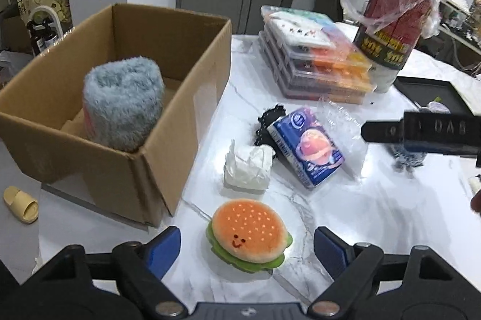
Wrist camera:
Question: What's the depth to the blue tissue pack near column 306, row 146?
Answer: approximately 0.253 meters

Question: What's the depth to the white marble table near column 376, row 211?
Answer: approximately 0.258 meters

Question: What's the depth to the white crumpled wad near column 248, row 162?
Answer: approximately 0.232 meters

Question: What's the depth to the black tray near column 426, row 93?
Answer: approximately 0.944 meters

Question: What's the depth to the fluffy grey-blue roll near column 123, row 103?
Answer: approximately 0.199 meters

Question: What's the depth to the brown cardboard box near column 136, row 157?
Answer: approximately 0.134 meters

